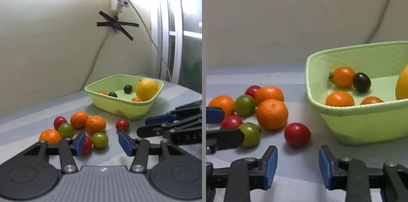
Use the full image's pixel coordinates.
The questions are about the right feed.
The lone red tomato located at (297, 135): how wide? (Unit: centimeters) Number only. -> 2.7
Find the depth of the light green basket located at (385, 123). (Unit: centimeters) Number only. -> 15.7
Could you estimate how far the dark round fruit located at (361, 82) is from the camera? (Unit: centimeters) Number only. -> 25.5
